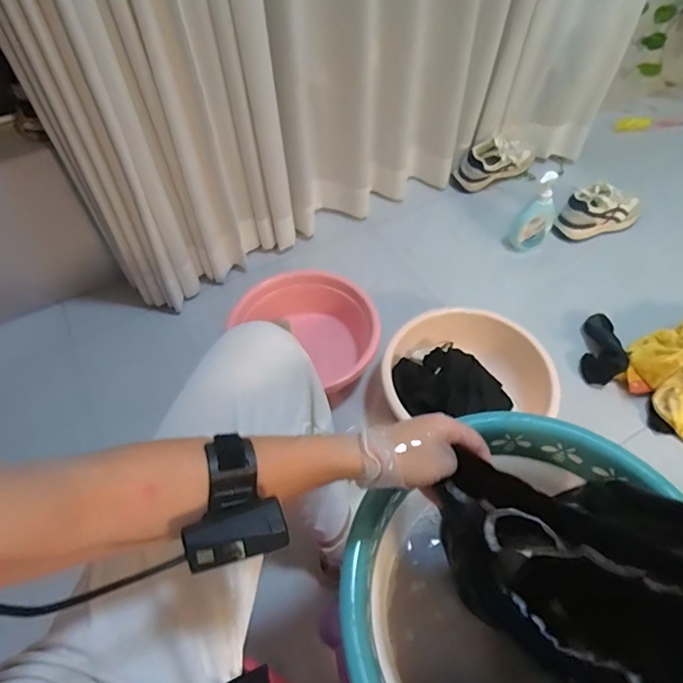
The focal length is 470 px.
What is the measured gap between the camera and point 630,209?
127.0 cm

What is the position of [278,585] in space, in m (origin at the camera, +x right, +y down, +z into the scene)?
(-0.109, 0.425, 0.826)

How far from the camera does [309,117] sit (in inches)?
44.78

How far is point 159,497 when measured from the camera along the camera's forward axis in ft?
1.099

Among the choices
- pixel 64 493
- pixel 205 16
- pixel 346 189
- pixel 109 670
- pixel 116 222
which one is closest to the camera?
pixel 64 493

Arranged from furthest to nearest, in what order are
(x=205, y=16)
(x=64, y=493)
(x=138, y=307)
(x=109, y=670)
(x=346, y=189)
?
(x=346, y=189) → (x=138, y=307) → (x=205, y=16) → (x=109, y=670) → (x=64, y=493)

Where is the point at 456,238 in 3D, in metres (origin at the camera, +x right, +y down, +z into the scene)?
(0.335, -0.301, 1.371)

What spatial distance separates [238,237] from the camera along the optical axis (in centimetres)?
117.2

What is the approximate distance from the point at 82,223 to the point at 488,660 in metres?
1.093

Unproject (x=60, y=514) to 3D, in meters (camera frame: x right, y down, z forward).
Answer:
(-0.173, 0.106, 0.293)

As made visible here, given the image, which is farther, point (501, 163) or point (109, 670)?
point (501, 163)

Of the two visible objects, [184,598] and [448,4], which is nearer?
[184,598]

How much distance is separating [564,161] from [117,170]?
1.299 metres

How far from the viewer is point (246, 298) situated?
1.019 metres

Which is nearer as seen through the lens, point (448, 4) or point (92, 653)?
point (92, 653)

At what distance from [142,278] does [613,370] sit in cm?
106.0

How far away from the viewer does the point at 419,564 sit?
1.837ft

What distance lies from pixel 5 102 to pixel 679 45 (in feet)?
6.576

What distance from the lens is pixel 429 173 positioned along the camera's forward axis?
1365 mm

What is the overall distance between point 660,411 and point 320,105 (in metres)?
1.009

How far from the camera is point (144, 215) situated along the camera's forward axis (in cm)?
102.9

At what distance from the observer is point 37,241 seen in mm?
1048

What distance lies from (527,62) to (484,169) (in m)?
0.296
